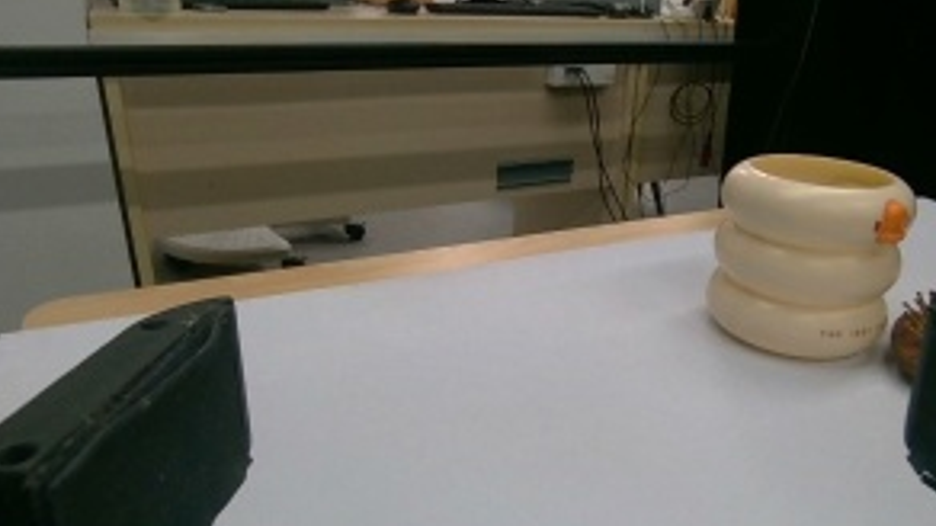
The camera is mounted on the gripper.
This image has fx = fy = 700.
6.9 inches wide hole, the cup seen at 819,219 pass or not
yes
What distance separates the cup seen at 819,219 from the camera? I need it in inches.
The depth is 14.0 inches.
